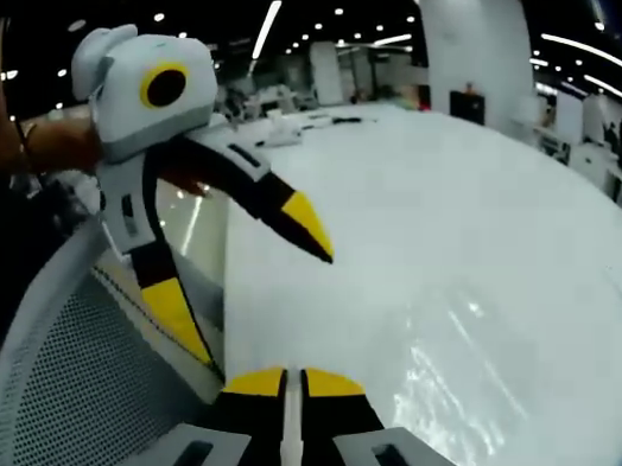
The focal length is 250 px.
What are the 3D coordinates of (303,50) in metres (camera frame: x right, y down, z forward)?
(-0.078, -3.974, 4.401)

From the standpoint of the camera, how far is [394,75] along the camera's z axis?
4.16 metres

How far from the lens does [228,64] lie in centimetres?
429.6

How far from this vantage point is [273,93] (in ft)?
14.31

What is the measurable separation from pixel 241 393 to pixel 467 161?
0.71 m

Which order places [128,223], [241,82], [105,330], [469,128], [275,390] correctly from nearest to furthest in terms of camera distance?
[275,390] < [128,223] < [105,330] < [469,128] < [241,82]

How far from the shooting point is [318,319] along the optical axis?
0.778 feet

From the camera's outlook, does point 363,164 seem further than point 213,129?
Yes

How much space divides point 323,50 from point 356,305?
576.9cm

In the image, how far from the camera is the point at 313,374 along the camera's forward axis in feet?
0.32

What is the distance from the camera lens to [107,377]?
0.12 metres

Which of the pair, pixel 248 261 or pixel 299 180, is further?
pixel 299 180

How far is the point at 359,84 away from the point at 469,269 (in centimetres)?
561.5

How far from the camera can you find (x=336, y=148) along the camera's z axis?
0.71 meters

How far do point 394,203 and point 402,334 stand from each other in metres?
0.25

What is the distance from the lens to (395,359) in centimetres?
19.0

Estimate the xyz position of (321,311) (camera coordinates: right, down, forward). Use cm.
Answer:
(1.1, 7.9, 24.5)

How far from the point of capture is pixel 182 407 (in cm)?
16.1

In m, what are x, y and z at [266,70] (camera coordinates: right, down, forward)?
(-0.894, -3.586, 4.619)

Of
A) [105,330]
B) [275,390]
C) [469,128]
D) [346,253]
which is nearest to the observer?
[275,390]

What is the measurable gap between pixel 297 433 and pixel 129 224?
0.18 metres

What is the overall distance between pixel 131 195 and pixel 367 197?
1.243 ft

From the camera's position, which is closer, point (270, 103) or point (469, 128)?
point (469, 128)
